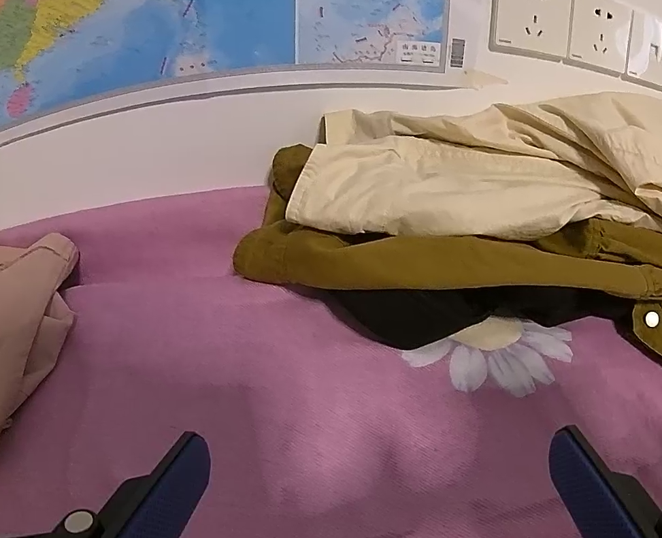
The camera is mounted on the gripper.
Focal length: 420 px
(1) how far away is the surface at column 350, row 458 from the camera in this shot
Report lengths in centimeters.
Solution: 19.7cm
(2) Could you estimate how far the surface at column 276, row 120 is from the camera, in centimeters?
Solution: 35.5cm
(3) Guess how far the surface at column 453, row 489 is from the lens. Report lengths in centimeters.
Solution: 17.7cm
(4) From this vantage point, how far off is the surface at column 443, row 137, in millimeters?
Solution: 290mm
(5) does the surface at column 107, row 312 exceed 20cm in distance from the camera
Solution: yes
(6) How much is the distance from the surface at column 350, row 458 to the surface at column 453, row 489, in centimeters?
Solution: 5.4cm
